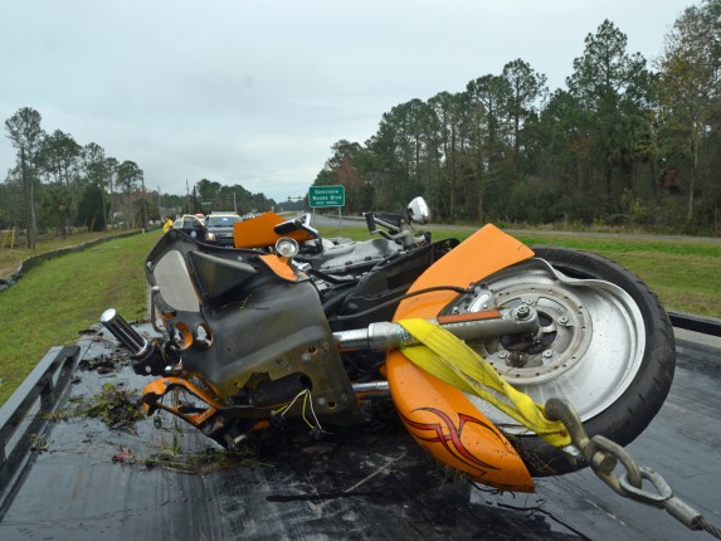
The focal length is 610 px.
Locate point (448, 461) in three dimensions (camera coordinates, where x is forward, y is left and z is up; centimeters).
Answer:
(231, -33, -72)

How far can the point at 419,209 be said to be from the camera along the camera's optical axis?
13.2ft

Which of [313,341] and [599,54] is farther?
[599,54]

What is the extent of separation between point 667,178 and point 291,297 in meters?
42.3

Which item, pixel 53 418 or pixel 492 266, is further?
pixel 53 418

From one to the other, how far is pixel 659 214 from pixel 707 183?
11.0 ft

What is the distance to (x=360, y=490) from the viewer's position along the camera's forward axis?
265 cm

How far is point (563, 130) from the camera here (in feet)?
157

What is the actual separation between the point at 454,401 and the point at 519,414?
269 millimetres

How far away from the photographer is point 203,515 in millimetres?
2508

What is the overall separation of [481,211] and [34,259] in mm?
33768

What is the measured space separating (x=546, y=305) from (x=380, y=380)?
0.85 metres

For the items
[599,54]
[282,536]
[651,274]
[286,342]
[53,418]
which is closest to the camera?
[282,536]

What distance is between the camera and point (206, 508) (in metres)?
2.57

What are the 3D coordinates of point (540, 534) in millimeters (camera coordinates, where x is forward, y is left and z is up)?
(2210, -653, -956)

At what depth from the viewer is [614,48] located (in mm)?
42929

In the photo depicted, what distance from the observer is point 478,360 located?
2.36m

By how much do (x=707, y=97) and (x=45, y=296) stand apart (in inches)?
1195

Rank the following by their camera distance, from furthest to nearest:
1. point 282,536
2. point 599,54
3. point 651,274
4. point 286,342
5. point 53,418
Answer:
point 599,54 > point 651,274 > point 53,418 > point 286,342 > point 282,536

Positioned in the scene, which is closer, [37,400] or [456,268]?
[456,268]

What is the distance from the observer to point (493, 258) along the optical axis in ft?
9.81

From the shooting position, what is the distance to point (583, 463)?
214cm

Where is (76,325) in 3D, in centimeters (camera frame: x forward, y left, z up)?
(1220, 559, -108)
